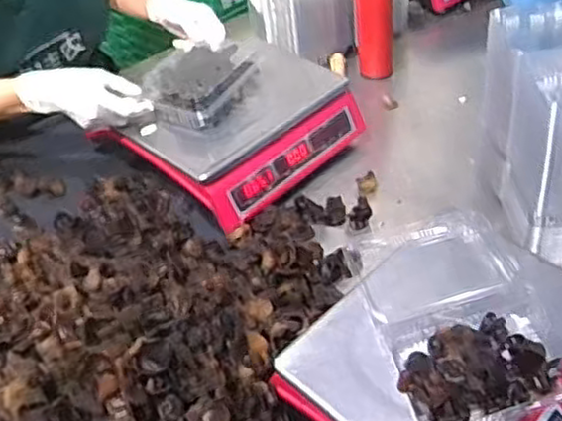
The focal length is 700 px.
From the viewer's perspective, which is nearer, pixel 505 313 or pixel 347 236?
pixel 505 313

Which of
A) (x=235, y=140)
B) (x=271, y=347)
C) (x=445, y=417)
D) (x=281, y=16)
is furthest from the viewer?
(x=281, y=16)

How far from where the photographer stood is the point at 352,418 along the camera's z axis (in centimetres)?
65.8

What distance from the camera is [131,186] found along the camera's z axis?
1088 mm

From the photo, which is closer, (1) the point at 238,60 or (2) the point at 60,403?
(2) the point at 60,403

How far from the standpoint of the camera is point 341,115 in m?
1.08

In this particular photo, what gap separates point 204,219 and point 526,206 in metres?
0.45

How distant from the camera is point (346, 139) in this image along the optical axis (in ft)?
3.58

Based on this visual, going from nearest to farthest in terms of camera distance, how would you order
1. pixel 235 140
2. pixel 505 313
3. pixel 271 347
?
1. pixel 505 313
2. pixel 271 347
3. pixel 235 140

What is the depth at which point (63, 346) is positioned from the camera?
76.0cm

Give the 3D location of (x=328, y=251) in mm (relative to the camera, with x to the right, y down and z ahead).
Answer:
(68, 56, 971)

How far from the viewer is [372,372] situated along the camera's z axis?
26.80 inches

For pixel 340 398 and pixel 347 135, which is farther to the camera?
pixel 347 135

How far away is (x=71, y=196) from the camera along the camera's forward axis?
1.09 meters

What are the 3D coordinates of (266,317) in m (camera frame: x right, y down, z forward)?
(-0.014, 0.119, 0.800)

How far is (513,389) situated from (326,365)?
0.18m

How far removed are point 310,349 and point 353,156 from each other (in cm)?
48.5

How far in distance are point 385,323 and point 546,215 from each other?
0.26 meters

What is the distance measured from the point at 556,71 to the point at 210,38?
556 mm

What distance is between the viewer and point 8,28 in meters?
1.07

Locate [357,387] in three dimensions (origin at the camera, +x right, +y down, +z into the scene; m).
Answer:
(0.075, 0.170, 0.674)

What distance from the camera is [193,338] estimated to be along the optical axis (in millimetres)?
787

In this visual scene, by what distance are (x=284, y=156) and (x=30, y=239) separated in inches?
14.43
